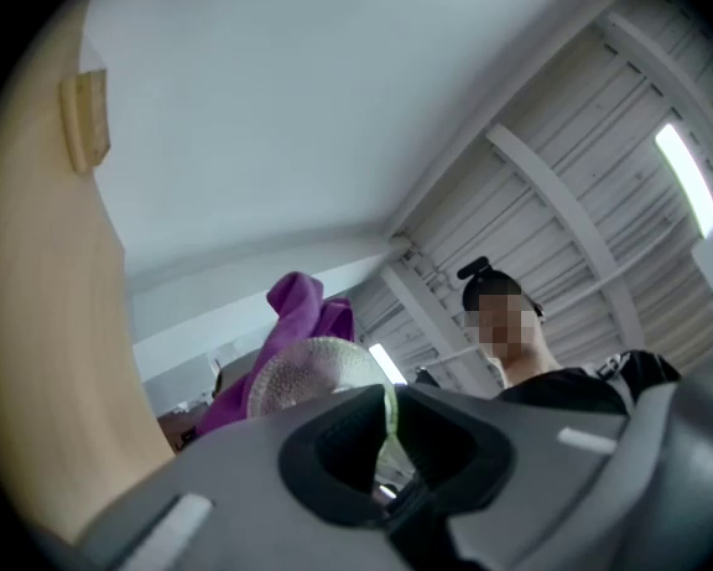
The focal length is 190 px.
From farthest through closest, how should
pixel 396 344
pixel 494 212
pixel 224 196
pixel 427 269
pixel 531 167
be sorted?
pixel 396 344, pixel 427 269, pixel 494 212, pixel 531 167, pixel 224 196

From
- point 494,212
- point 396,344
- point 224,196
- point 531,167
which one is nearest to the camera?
point 224,196

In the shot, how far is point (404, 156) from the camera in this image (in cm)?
98.2

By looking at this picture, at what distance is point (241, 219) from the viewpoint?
787 millimetres

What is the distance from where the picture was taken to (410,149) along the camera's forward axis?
94.2cm

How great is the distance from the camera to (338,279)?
1.47m

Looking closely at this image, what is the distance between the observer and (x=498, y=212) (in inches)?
46.87

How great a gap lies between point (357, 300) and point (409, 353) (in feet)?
3.54

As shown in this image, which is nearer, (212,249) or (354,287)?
(212,249)

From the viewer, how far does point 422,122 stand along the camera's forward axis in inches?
30.94

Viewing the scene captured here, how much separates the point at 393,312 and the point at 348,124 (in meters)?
2.06

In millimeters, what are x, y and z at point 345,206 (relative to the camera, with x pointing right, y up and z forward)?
(-72, 500, 1136)

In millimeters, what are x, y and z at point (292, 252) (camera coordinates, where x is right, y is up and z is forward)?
(-406, 213, 1165)

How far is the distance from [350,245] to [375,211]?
1.065 feet

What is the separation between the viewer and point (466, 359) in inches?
63.34

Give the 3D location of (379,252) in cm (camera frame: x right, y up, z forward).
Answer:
(19.1, 28.4, 155.5)

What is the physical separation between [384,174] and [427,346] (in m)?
1.94

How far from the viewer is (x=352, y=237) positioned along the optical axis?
1.49 metres

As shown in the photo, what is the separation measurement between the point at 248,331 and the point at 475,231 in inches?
76.34

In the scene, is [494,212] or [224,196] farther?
[494,212]

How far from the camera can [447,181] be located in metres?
1.26

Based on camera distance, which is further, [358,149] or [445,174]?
[445,174]

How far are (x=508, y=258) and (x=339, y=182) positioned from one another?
139.9 cm
